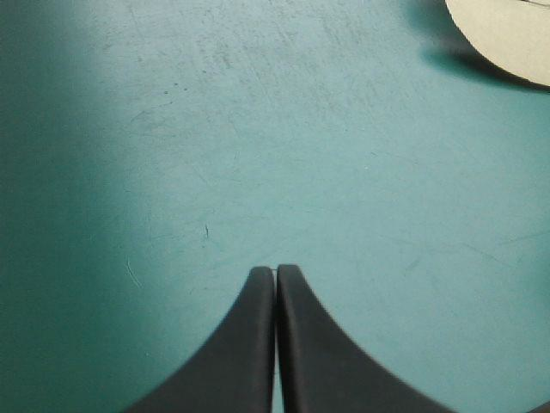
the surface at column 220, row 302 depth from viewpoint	25.9 cm.
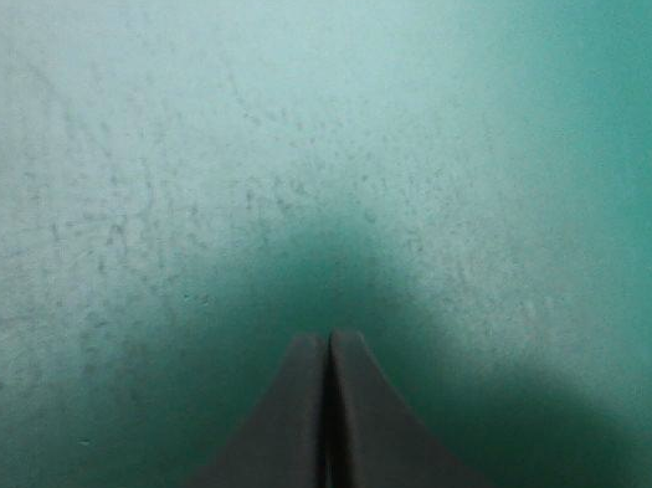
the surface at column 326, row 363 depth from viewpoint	10.6 cm.
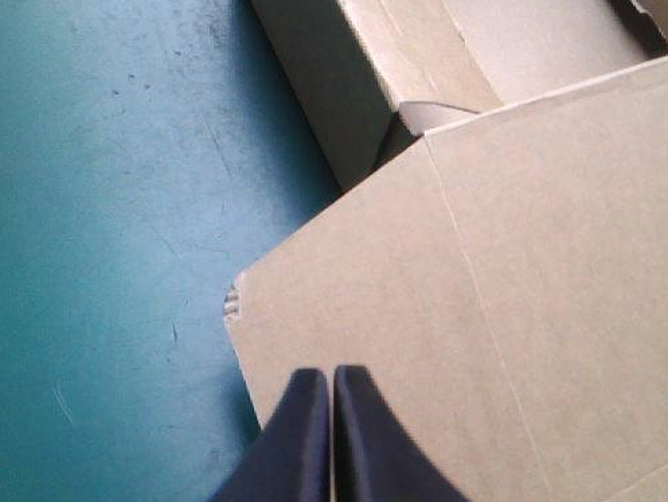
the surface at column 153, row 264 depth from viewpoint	31.6 cm.
